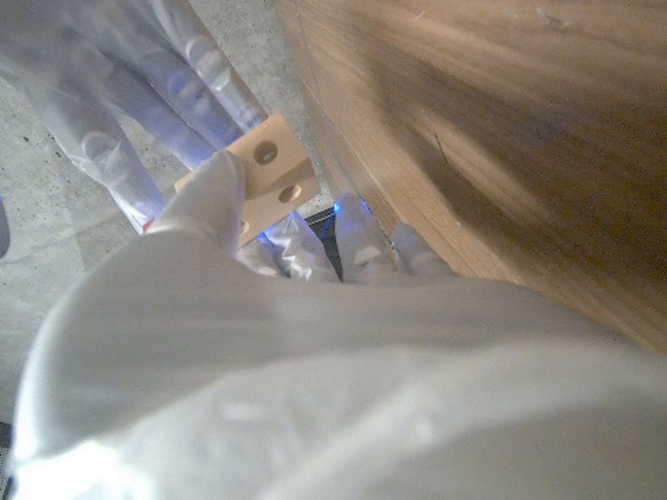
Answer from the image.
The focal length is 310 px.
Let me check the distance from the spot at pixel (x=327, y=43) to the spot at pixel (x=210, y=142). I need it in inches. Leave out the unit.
9.6
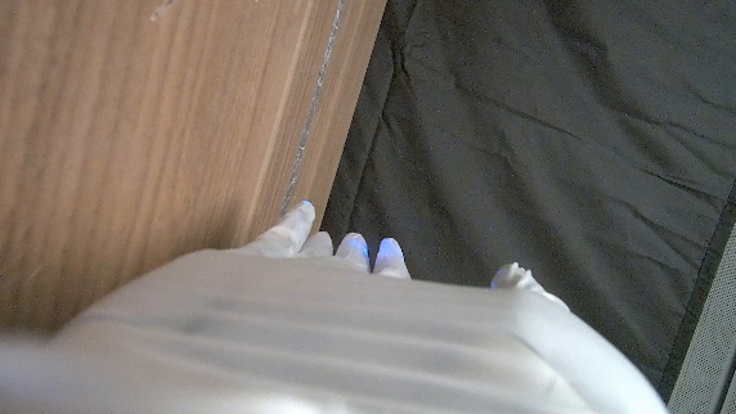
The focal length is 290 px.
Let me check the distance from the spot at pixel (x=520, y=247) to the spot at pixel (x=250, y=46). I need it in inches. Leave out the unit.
22.9
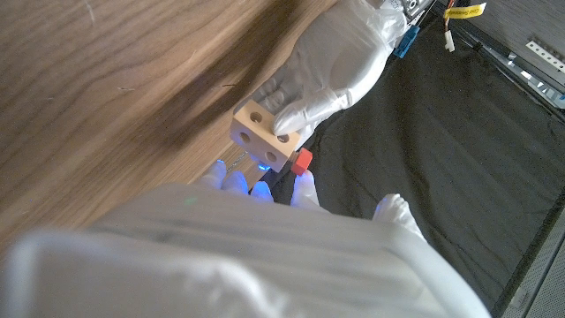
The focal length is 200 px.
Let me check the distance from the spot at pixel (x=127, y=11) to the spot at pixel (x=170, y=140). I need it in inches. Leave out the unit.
5.2
